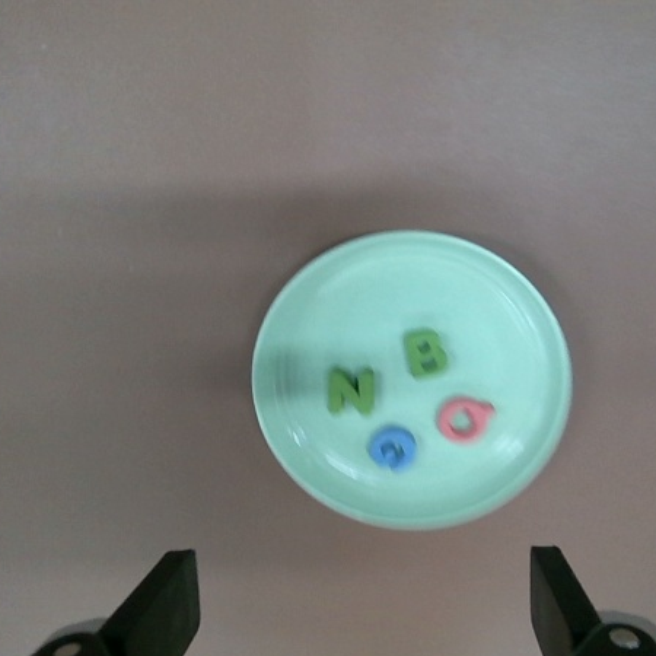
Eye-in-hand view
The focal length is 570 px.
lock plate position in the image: No lock plate visible.
